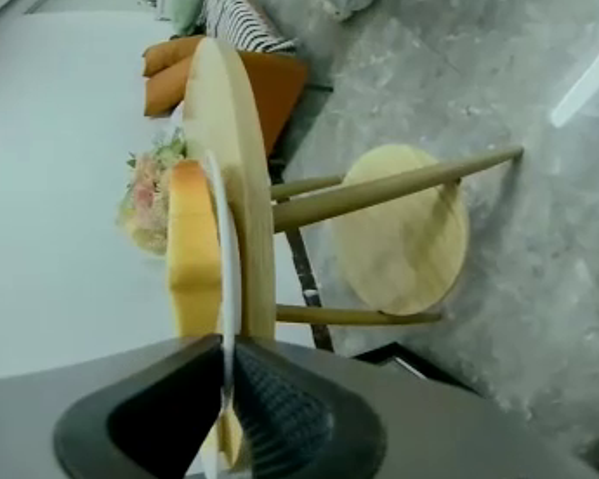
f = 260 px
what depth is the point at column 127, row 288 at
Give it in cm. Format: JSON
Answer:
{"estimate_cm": 92.4}
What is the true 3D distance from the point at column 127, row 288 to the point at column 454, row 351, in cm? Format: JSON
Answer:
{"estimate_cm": 119.0}
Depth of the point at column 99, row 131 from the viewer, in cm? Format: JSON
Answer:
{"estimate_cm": 114.7}
